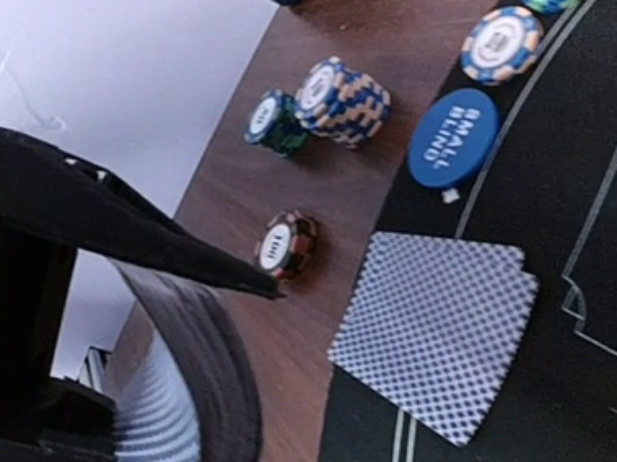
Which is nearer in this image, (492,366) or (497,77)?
(492,366)

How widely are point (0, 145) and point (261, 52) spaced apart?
15.57 inches

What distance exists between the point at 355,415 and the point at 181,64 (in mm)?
427

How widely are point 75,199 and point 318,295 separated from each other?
17.1 cm

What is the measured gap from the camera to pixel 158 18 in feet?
1.681

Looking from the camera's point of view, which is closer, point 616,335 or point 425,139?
point 616,335

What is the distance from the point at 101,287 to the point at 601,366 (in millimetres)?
502

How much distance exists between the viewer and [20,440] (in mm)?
122

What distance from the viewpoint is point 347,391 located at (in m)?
0.227

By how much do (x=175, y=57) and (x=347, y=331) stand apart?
0.393 m

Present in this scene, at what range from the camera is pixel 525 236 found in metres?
0.186

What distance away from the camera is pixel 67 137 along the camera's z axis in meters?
0.513

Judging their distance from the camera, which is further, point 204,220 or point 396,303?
point 204,220

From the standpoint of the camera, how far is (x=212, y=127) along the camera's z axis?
1.855 ft

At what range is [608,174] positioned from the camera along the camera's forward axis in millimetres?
167

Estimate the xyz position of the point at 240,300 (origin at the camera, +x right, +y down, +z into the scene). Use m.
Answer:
(-0.043, 0.043, 0.341)

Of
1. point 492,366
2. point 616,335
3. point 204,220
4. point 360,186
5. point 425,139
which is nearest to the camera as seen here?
point 616,335

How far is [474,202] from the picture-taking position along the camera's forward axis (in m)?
0.212

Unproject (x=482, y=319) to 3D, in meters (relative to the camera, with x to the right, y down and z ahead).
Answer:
(0.062, 0.030, 0.187)

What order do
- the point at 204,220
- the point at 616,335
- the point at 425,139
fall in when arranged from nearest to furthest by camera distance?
the point at 616,335 < the point at 425,139 < the point at 204,220

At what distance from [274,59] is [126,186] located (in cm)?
31.3

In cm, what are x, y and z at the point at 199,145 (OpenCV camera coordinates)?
(-11.3, -9.0, 56.4)

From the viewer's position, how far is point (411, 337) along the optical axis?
0.693ft
